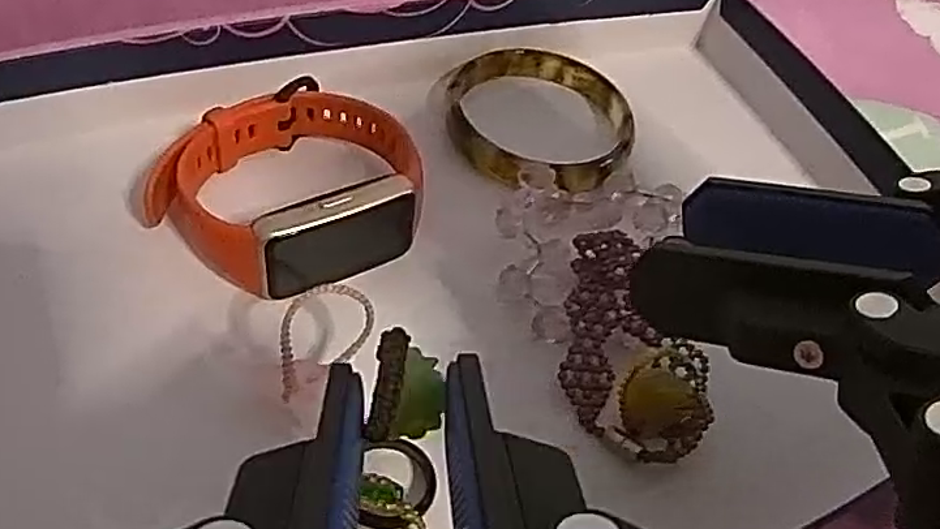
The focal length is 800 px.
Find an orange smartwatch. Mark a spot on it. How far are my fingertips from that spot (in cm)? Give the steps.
Where the fingertips would meet: at (396, 389), depth ≈ 13.1 cm
Orange smartwatch: at (335, 236), depth ≈ 19.2 cm
Forward = object depth - fingertip depth = 19.2 - 13.1 = 6.1 cm
Right of the fingertips ≈ -1.5 cm
Down from the fingertips ≈ -2.1 cm
Straight-line distance = sqrt(forward^2 + right^2 + down^2) = sqrt(6.1^2 + (-1.5)^2 + (-2.1)^2) = 6.6 cm
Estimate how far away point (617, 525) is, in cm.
7.9
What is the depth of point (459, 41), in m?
0.260
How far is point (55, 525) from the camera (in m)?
0.148
